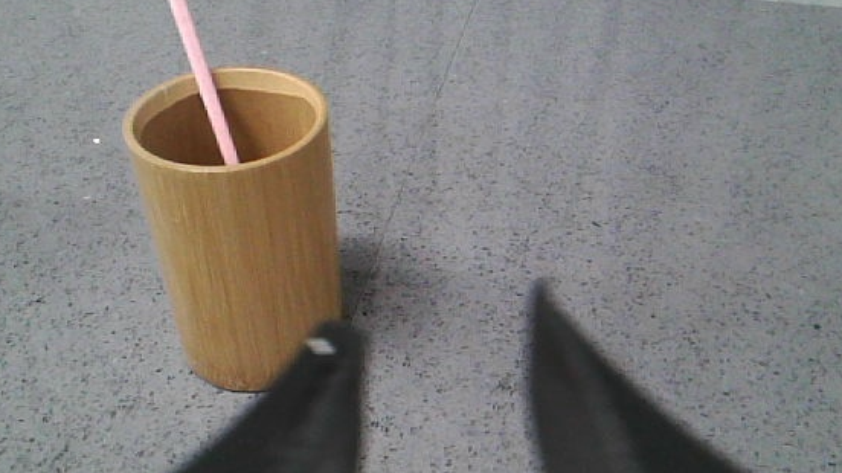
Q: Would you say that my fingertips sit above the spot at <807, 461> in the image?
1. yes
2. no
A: 1.
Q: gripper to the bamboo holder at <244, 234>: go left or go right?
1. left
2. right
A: 1.
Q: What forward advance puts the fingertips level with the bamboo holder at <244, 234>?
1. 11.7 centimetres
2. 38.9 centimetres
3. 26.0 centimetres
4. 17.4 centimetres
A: 4.
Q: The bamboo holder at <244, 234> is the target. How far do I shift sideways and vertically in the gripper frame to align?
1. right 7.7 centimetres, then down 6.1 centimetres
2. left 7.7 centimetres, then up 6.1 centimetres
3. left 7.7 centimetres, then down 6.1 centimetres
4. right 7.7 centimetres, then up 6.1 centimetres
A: 3.
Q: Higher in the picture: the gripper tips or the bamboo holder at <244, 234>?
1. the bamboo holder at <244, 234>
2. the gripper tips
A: 1.
